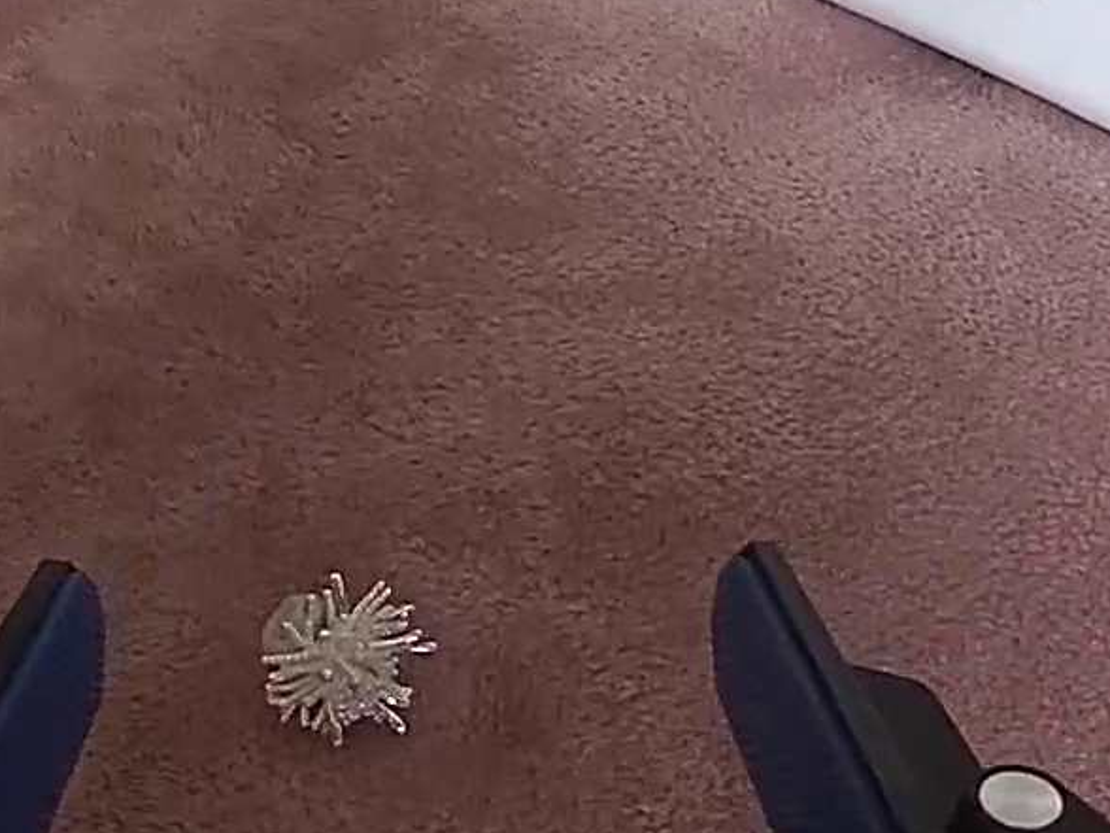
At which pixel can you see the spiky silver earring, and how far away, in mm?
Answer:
<346, 658>, 134 mm
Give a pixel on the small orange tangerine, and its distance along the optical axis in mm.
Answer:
I don't see any small orange tangerine in this image.
